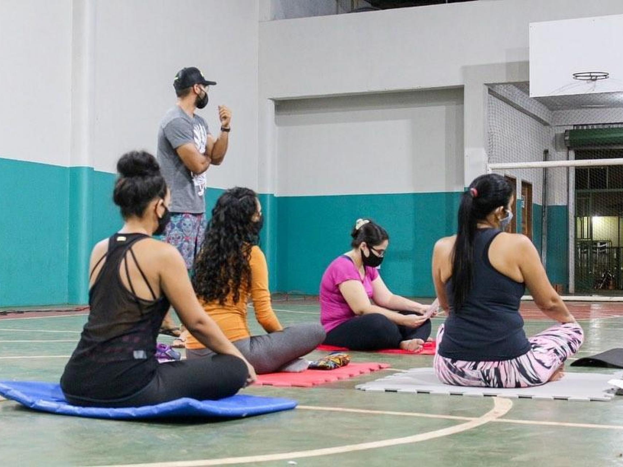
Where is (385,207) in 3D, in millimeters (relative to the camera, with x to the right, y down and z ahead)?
(1237, -433, 15378)

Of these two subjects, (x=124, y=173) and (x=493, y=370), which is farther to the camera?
(x=493, y=370)

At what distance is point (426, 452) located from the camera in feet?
9.58

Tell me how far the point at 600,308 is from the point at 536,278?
25.8 feet

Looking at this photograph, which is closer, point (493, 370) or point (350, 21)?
point (493, 370)

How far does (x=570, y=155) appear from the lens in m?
18.8

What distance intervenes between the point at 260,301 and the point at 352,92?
435 inches

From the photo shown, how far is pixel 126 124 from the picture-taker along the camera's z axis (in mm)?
12470

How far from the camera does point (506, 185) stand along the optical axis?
14.0 ft

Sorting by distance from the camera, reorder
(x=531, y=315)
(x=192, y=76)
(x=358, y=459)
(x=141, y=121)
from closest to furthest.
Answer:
(x=358, y=459) < (x=192, y=76) < (x=531, y=315) < (x=141, y=121)

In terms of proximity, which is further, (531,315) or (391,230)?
(391,230)

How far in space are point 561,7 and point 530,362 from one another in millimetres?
10591

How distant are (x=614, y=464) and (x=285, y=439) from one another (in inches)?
41.6

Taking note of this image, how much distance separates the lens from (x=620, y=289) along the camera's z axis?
19210 mm

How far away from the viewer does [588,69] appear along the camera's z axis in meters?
12.9

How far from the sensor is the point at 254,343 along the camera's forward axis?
468 centimetres

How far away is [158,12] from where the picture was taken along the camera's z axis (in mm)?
13227

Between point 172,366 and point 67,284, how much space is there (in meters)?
8.46

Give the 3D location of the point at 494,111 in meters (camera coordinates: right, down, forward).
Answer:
(3.00, -1.99, 15.13)

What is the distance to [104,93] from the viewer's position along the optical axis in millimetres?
12081

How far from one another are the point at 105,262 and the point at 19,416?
716 millimetres

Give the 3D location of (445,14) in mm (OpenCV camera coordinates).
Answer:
(2106, -3446, 14555)

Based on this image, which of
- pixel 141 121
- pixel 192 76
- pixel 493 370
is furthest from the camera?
pixel 141 121
